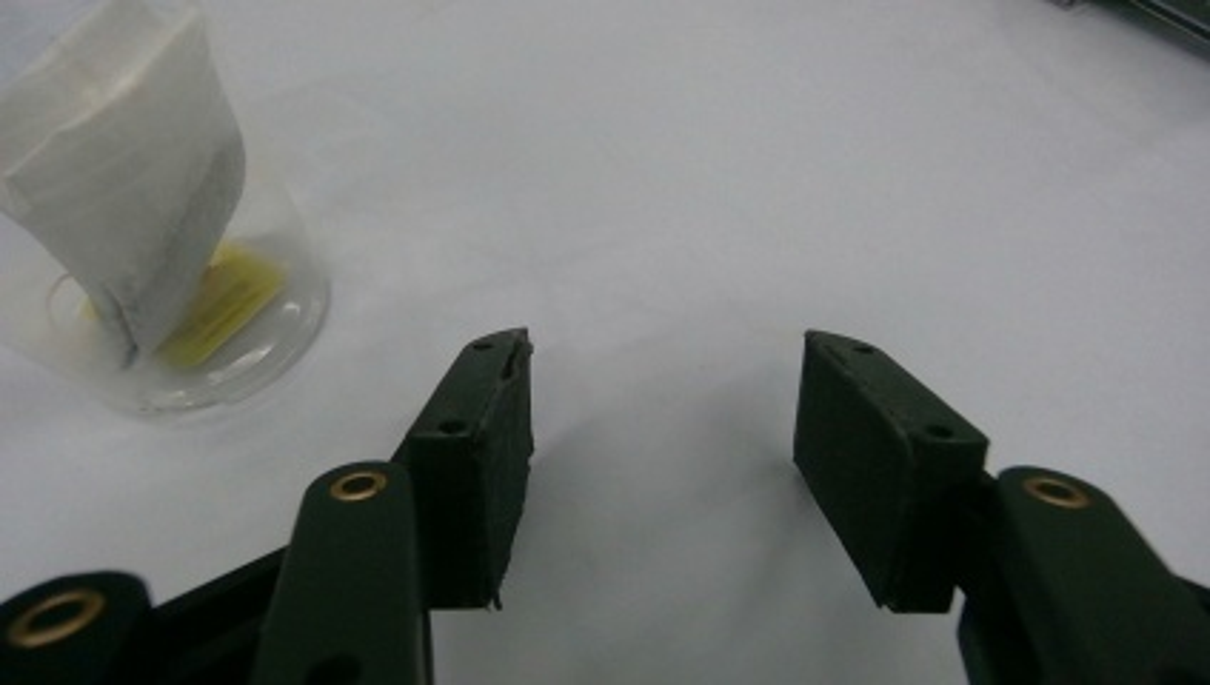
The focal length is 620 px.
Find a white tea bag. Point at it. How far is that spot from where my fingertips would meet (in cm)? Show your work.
Where the fingertips would meet: pixel (658, 384), depth ~ 11.4 cm
White tea bag: pixel (118, 129), depth ~ 8.0 cm
Forward = object depth - fingertip depth = 8.0 - 11.4 = -3.4 cm
Right of the fingertips ~ -7.3 cm
Down from the fingertips ~ -3.5 cm
Distance = sqrt(forward**2 + right**2 + down**2) = sqrt((-3.4)**2 + (-7.3)**2 + (-3.5)**2) = 8.8 cm
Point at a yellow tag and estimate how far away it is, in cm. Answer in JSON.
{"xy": [241, 281], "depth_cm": 13.9}
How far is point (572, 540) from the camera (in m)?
0.108
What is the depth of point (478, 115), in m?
0.172
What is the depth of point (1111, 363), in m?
0.124
